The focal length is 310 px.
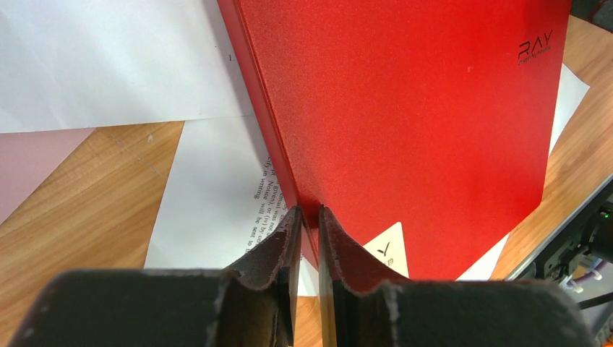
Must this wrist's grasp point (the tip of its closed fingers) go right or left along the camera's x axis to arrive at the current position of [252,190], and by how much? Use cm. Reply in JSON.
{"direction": "left", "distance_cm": 2.8}

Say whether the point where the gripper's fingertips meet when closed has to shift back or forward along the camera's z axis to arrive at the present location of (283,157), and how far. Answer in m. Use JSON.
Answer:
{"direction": "back", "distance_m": 0.018}

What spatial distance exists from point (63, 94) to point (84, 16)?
27mm

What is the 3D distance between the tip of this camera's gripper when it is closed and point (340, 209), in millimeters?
16

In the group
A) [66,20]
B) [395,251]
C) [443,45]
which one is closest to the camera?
[66,20]

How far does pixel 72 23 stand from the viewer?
0.331 feet

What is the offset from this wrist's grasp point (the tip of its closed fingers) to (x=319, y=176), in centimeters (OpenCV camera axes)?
(0.5, -1.7, -0.7)

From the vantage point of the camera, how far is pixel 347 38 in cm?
13.1

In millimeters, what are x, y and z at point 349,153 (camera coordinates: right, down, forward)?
(18, -11, 147)

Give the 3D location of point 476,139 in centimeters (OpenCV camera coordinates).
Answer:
(10.5, -2.4, 19.9)

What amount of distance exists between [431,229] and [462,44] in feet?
0.36

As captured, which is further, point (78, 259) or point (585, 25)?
point (585, 25)

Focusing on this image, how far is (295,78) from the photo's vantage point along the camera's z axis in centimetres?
12.3

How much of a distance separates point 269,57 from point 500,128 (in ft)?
0.56

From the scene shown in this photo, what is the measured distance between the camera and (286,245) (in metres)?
0.10

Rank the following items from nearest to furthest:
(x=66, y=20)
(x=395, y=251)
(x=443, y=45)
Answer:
(x=66, y=20), (x=443, y=45), (x=395, y=251)

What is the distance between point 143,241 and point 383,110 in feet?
0.41

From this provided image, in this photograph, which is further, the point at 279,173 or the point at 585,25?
the point at 585,25

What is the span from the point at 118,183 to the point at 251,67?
70 mm

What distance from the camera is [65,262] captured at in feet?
0.41

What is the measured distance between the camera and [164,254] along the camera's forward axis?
142mm

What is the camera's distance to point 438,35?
0.16 metres

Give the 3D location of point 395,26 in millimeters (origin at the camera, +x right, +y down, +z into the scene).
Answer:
(38, -69, 142)

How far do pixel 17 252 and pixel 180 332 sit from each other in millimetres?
129

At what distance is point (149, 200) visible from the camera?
0.13 metres

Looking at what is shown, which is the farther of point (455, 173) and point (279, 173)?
point (455, 173)

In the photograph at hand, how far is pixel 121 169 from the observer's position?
0.402ft
